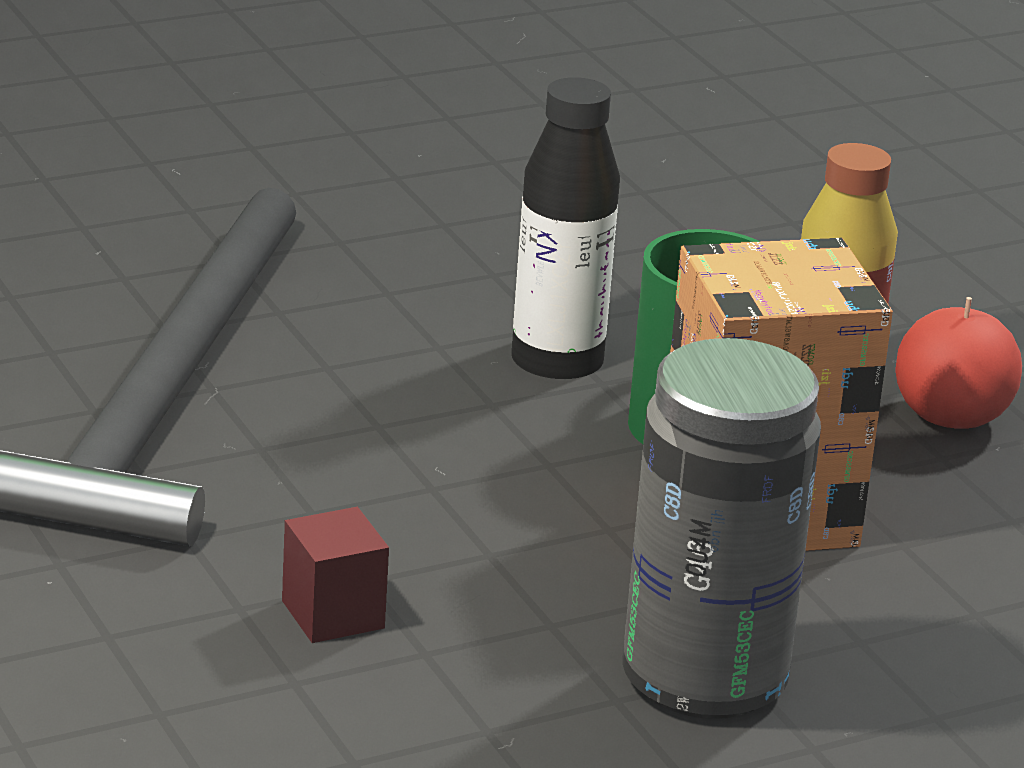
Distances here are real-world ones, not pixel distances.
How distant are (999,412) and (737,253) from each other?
0.605 ft

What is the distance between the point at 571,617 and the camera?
4.653 feet

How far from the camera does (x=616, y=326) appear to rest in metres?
1.650

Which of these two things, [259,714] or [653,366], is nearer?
[259,714]

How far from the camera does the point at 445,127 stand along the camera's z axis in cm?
184.1

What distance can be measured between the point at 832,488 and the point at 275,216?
36.8 centimetres

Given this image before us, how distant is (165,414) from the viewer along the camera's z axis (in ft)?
5.073

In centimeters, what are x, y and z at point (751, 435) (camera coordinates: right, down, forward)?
(9.4, 2.0, 128.9)

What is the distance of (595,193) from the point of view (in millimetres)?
1553

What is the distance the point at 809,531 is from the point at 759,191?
0.367 m

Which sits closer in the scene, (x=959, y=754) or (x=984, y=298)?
(x=959, y=754)

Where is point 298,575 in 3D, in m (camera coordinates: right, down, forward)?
(-0.090, 0.081, 1.390)

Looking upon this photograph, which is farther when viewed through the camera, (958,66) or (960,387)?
(958,66)

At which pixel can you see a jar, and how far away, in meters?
(721, 527), 1.306 meters

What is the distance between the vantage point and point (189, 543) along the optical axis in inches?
56.77

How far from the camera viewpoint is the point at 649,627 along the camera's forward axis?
1.346 m

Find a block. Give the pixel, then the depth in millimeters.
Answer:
(335, 574), 1376 millimeters

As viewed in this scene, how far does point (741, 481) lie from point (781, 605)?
6.9 centimetres

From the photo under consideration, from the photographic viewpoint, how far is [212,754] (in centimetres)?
131.6
